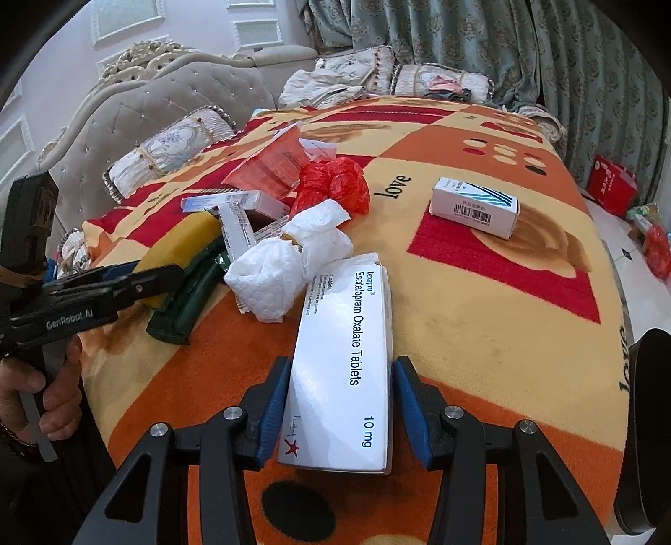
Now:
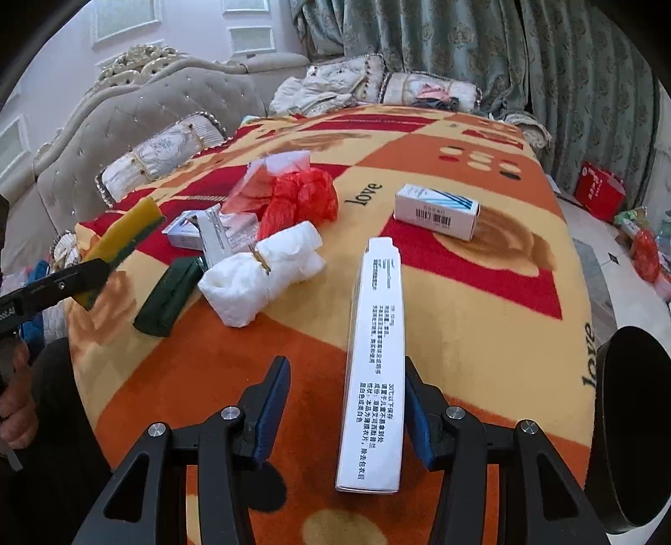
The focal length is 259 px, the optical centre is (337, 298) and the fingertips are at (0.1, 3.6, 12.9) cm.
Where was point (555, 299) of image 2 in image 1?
[592, 301]
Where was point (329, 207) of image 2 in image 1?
[361, 200]
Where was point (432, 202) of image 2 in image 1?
[471, 197]
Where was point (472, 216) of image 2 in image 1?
[513, 213]
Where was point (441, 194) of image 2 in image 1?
[479, 189]
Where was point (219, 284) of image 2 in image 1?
[247, 272]
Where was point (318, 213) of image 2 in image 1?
[350, 206]
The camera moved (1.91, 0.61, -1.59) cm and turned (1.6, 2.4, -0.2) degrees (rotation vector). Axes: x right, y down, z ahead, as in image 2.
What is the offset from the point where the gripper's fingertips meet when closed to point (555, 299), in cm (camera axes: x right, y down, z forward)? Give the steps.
Same point in image 1: (592, 301)
Lens distortion: too large to triangulate
Depth by eye ≈ 14.8 cm
Right of the camera ≈ 17.0 cm
Down from the camera ≈ 0.1 cm
From the fingertips = (right, down, depth) − fingertips = (17.0, 0.1, 14.8) − (0.1, 3.6, 12.9) = (16.9, -3.5, 1.9) cm
Is that point where the fingertips would close? no
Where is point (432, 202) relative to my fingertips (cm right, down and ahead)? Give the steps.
Same point in image 1: (471, 197)
Lens distortion: too large to triangulate
Depth by eye ≈ 19.5 cm
Right of the camera ≈ 7.9 cm
Down from the camera ≈ -8.0 cm
From the fingertips = (right, down, depth) − fingertips = (7.9, -8.0, 19.5) − (0.1, 3.6, 12.9) = (7.8, -11.6, 6.6) cm
Is that point where the fingertips would close? no
